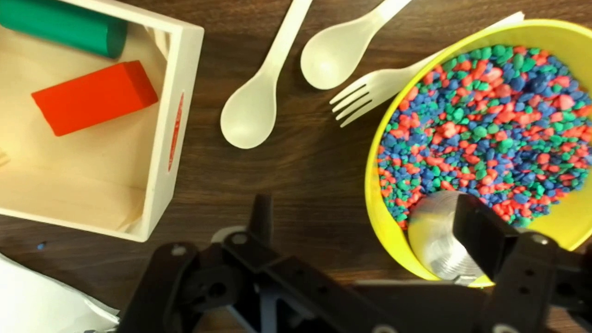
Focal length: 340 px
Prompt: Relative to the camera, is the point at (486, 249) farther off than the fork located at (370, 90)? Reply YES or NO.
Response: NO

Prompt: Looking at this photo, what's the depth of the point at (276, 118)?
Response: 25.5cm

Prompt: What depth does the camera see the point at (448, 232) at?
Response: 22.8cm

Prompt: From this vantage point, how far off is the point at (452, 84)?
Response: 21.7cm

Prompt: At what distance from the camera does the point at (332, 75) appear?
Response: 24.1cm

